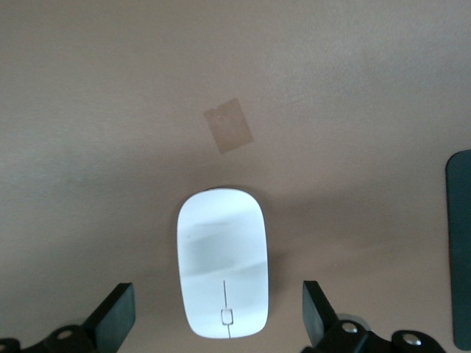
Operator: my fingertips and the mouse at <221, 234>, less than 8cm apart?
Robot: yep
